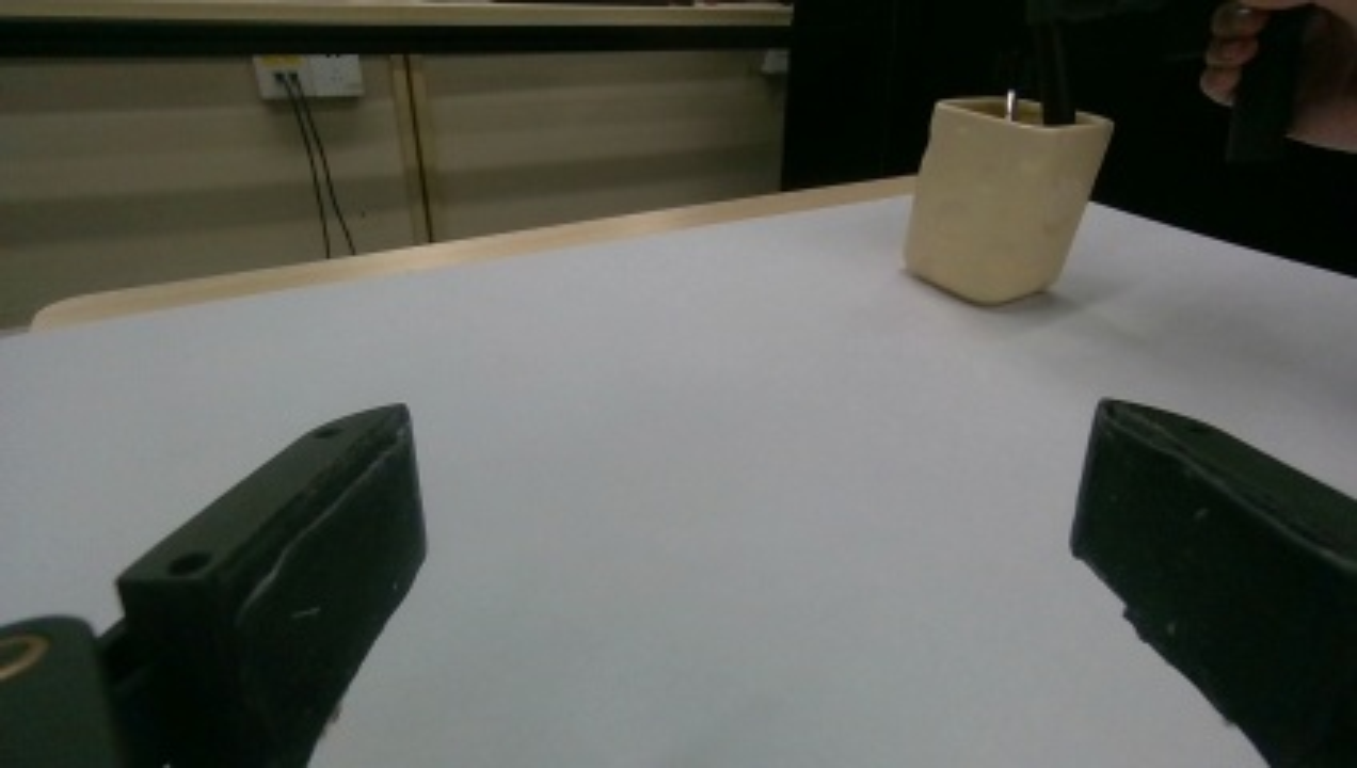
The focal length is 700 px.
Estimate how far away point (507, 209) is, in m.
1.60
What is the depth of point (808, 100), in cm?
140.7
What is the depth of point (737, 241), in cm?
50.7
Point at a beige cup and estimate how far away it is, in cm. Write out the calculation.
Position in the image: (1009, 168)
Opposite edges: (917, 180), (1078, 220)
Apparent span = sqrt((1078 - 917)**2 + (220 - 180)**2) = 166 px
Real span ~ 9.8 cm
Depth = focal length * real span / apparent span = 700 * 9.8 / 166 = 41.3 cm
